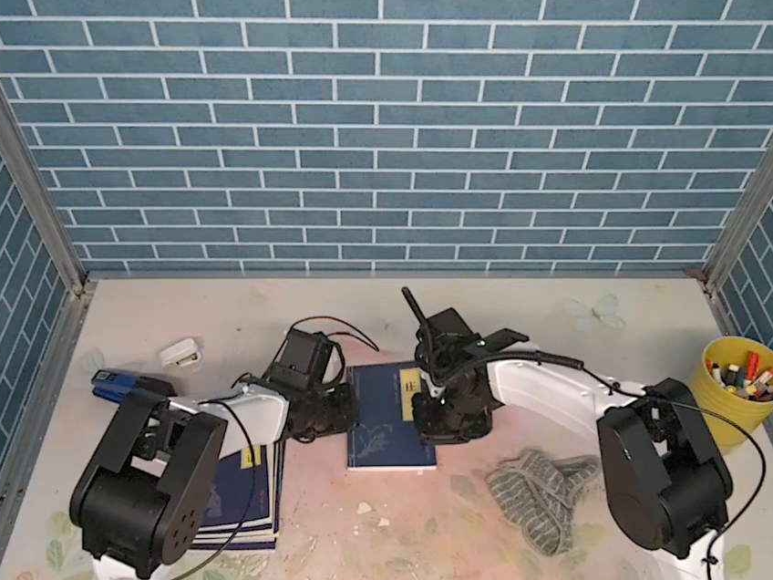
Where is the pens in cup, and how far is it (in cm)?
(747, 381), 96.0 cm
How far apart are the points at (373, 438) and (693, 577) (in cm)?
50.2
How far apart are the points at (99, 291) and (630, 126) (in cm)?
94.3
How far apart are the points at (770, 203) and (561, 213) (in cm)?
33.7
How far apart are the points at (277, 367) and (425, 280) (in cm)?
49.2
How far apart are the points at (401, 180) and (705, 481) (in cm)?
69.4
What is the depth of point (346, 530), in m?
0.923
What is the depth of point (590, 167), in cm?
109.6
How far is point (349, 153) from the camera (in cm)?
108.1
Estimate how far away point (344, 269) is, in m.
1.269
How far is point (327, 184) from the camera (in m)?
1.117
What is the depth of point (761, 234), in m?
1.148
